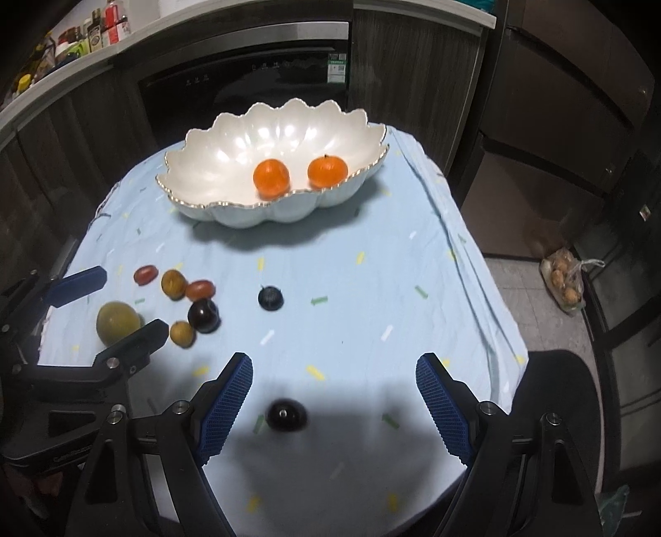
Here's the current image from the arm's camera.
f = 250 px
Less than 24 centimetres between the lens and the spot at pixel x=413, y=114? No.
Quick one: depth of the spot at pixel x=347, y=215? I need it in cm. From the lens, the spot at pixel x=347, y=215 is about 27.4 centimetres away.
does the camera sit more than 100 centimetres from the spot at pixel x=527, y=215 No.
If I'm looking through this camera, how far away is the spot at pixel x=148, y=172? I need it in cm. The range from the camera to the spot at pixel x=148, y=172 is 34.5 centimetres.
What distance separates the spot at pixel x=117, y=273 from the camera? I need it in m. In camera coordinates, the spot at pixel x=117, y=273 has a depth of 0.227 metres.
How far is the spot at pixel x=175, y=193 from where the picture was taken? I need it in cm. The camera is separated from the spot at pixel x=175, y=193 by 22.7 centimetres.
